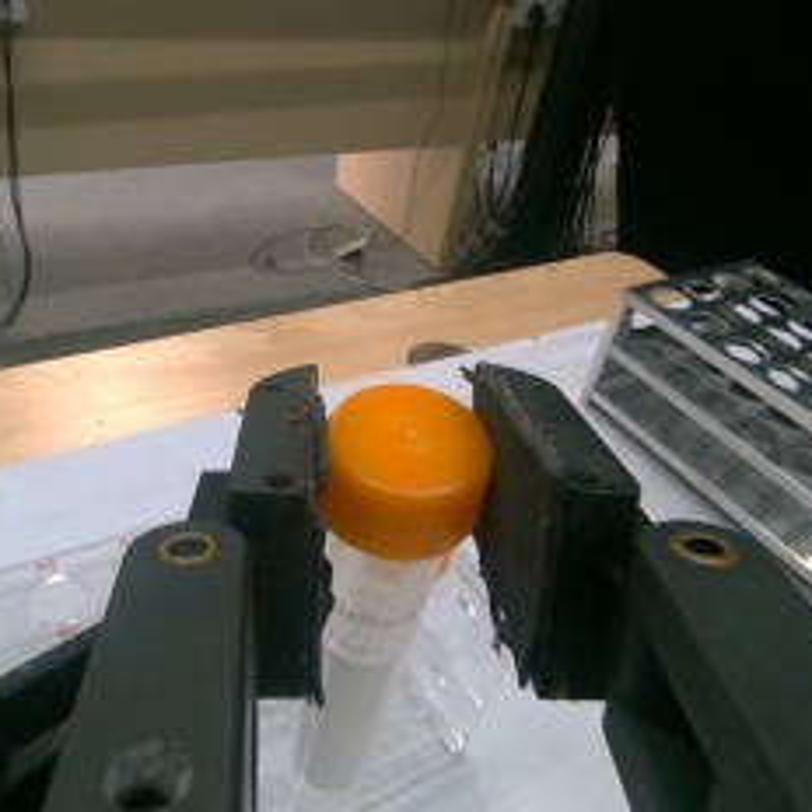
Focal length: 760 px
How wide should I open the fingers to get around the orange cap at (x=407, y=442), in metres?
0.020 m
